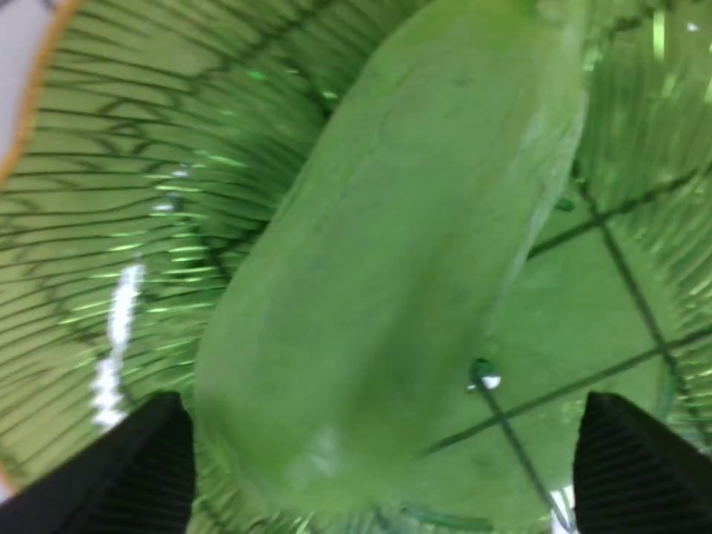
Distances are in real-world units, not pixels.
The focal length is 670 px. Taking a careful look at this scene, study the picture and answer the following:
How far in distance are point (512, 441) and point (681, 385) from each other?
0.156ft

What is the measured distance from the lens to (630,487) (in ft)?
0.312

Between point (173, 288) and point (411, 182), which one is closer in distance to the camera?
point (411, 182)

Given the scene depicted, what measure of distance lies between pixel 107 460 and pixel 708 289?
0.481ft

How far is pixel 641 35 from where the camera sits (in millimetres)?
147

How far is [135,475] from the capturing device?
9.1cm

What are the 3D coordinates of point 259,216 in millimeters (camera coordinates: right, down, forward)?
(-24, -13, 169)

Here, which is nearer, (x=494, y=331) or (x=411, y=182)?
(x=411, y=182)

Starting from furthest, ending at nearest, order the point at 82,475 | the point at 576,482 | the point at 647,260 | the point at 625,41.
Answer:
the point at 647,260 → the point at 625,41 → the point at 576,482 → the point at 82,475

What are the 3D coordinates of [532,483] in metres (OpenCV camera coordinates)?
(0.051, 0.062, 0.191)

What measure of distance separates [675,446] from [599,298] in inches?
3.30

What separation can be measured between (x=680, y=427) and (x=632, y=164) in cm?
7.5

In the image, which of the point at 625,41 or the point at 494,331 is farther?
the point at 494,331

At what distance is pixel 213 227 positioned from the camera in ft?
0.556

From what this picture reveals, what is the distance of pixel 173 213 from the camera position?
0.166 meters

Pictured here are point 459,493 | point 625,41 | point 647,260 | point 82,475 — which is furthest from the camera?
point 459,493

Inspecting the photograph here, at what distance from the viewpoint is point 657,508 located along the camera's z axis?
0.286 feet

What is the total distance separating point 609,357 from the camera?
177 mm

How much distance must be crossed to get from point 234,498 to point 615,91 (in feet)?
0.502

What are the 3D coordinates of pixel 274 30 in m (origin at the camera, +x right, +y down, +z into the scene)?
(-0.018, -0.052, 0.150)

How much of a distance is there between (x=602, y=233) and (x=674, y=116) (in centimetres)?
3.2

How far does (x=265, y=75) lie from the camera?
0.153 m

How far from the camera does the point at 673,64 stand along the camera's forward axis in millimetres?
148
